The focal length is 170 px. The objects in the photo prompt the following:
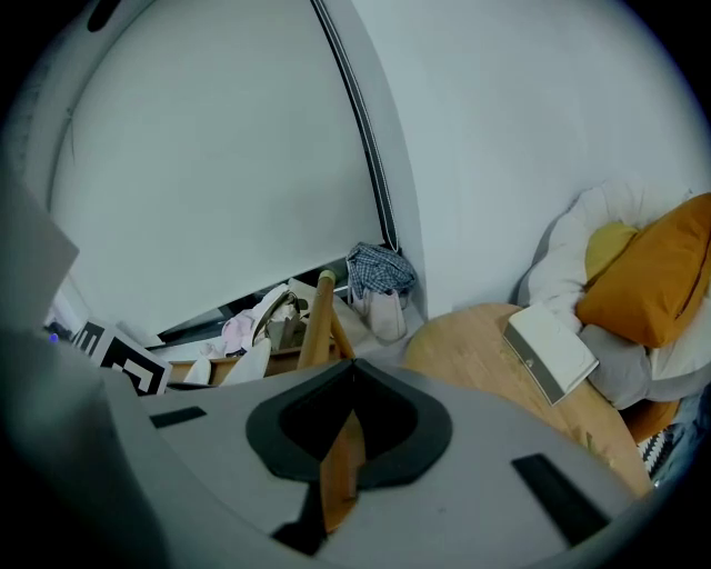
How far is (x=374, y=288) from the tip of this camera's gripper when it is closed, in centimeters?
35.2

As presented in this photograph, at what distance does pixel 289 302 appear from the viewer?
629 mm

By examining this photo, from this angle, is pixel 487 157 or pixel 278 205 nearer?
pixel 487 157

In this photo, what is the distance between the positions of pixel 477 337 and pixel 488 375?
0.120m

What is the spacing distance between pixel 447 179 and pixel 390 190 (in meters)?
0.229

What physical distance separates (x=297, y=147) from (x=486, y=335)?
2.774ft

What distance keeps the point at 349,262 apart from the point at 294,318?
278 mm

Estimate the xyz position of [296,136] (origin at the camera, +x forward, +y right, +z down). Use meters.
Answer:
(0.435, -0.206, -0.481)

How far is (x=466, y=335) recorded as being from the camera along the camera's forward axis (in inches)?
17.18

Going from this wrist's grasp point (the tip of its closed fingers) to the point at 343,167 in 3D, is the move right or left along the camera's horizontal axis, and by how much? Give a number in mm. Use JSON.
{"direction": "left", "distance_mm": 43}

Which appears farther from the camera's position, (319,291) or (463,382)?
(463,382)

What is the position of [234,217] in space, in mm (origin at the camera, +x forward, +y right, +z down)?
(531, -469, -241)

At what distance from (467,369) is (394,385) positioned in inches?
16.83

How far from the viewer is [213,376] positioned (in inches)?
11.84

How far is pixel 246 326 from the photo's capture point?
71.7 centimetres

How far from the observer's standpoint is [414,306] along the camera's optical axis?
0.641 meters

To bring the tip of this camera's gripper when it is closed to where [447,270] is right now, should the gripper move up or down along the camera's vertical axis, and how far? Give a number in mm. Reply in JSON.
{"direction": "up", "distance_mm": 82}

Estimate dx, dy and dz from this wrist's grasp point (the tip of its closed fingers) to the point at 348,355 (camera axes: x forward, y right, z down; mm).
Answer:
(171, -10, 78)

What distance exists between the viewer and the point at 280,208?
1.833 ft

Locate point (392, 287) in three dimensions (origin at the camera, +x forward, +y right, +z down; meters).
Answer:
(0.455, 0.096, 0.019)

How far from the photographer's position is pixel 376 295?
0.480 m

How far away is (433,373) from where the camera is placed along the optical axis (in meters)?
0.379

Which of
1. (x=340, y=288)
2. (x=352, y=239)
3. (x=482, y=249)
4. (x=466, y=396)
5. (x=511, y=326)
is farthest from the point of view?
(x=340, y=288)

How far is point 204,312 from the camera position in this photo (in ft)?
2.295

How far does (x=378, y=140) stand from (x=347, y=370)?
596 mm

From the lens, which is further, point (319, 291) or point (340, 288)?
point (340, 288)

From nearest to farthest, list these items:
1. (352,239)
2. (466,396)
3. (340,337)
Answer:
(466,396) < (340,337) < (352,239)
